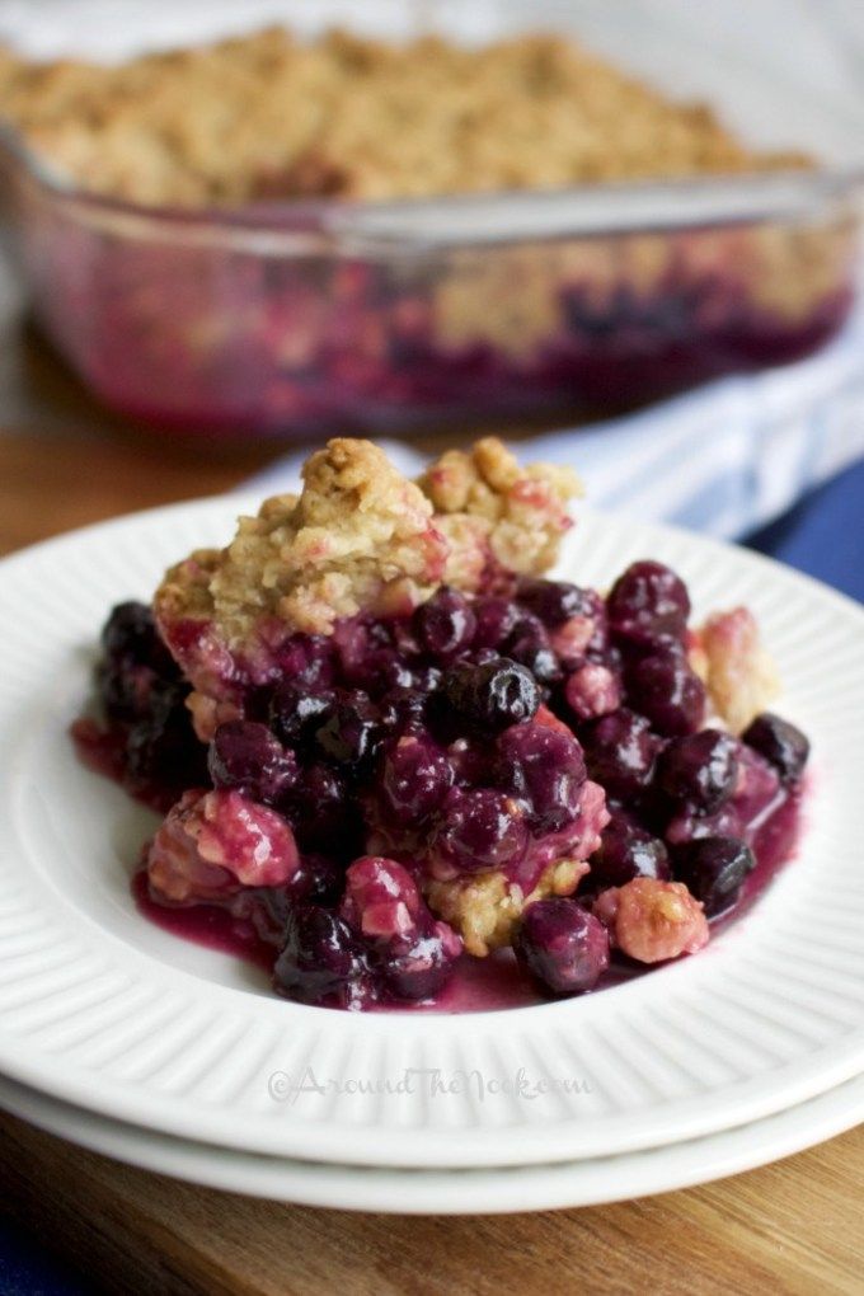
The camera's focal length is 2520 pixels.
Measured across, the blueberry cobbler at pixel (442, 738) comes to 10.5 centimeters.
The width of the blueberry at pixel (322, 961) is 1.3 centimeters.
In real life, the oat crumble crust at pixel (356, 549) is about 6.6 centimeters long.
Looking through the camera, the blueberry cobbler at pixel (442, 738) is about 36.7 centimeters away.
